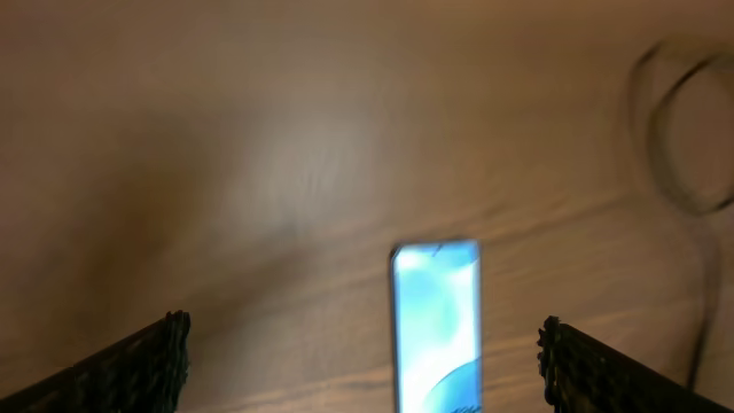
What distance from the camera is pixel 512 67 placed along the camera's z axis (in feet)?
1.09

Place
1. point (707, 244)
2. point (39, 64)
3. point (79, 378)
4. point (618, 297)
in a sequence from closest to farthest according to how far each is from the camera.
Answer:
point (79, 378) < point (39, 64) < point (618, 297) < point (707, 244)

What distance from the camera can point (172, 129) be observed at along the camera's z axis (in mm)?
248

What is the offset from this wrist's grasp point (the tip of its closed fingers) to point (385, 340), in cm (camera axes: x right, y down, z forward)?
(1.5, 7.2, 20.2)

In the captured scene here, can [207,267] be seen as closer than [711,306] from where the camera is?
Yes

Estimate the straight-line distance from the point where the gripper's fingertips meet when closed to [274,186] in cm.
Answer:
19.2

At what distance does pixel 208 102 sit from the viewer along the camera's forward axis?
255 millimetres

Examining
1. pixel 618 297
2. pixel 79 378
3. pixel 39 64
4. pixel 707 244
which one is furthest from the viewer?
pixel 707 244

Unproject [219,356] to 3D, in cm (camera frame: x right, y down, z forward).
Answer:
(-10.3, 10.4, 25.8)

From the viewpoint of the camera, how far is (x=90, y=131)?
23.3 cm

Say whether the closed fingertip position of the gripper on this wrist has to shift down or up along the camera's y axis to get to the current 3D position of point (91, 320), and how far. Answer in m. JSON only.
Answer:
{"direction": "down", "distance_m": 0.038}

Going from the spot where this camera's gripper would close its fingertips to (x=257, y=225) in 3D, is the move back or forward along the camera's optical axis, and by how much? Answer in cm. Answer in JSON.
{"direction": "forward", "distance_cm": 17.0}

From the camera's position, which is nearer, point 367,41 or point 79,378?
point 79,378

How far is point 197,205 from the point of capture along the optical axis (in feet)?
0.83

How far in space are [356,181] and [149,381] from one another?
0.717 feet

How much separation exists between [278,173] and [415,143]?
0.369 ft

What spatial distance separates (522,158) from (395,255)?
15.1 centimetres

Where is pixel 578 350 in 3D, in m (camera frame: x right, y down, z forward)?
(0.047, 0.032, 0.082)

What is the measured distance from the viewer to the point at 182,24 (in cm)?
24.9

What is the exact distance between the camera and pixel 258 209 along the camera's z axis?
0.27 metres

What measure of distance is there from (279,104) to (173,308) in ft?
0.52

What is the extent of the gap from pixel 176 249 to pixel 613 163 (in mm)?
402

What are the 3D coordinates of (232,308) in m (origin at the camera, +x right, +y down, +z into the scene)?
(-0.095, 0.071, 0.260)

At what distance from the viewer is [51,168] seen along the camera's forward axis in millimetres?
227

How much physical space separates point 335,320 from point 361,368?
45 millimetres

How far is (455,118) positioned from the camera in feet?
1.03

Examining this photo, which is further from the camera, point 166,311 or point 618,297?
point 618,297
